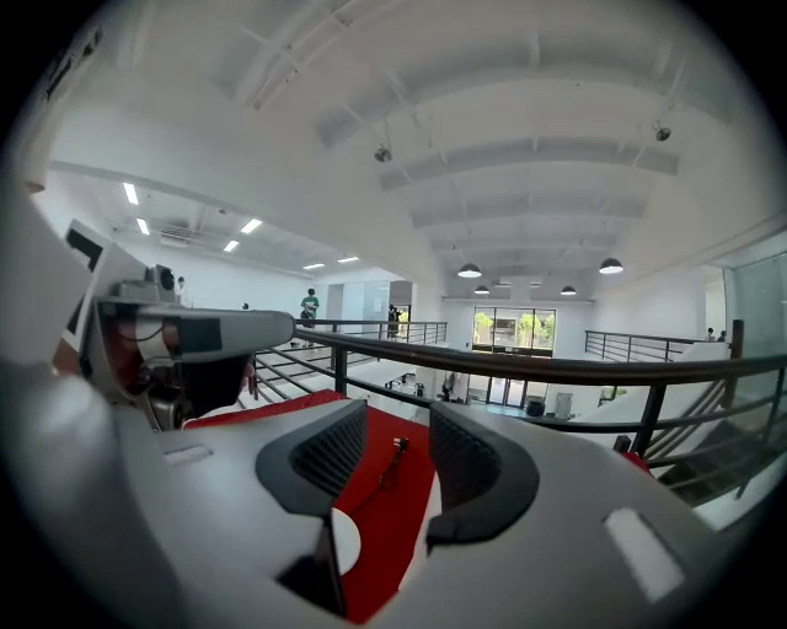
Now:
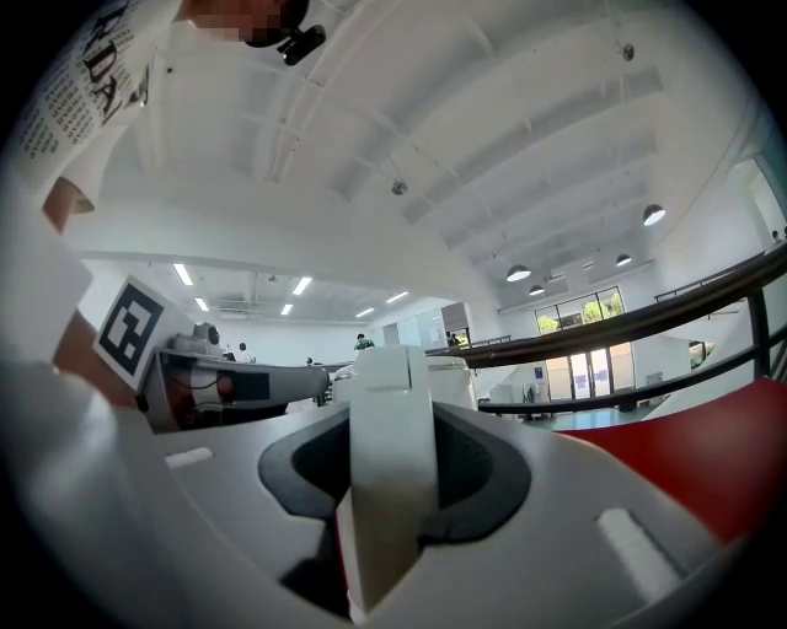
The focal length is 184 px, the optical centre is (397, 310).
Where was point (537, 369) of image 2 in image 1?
hidden
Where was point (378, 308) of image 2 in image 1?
[327, 266]
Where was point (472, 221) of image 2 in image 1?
[445, 209]
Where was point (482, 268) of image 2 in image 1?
[439, 255]
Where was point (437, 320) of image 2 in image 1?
[383, 290]
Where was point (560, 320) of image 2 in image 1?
[495, 320]
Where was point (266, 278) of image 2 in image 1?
[216, 209]
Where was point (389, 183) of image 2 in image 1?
[374, 146]
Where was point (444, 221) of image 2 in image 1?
[418, 200]
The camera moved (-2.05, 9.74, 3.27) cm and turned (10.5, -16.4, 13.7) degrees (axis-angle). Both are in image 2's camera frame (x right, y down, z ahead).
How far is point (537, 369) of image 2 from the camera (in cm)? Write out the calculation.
Same point in image 1: hidden, so can't triangulate
Estimated depth ≈ 559.1 cm
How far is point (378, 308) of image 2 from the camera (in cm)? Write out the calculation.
Same point in image 1: (327, 266)
Lens distortion: small
Corrected for the turn = (327, 266) rotated by (-10.5, 16.4, -13.7) degrees = (379, 312)
Shift in y = 312 - 308 = 4 px, too small to triangulate
Estimated depth ≈ 647.0 cm
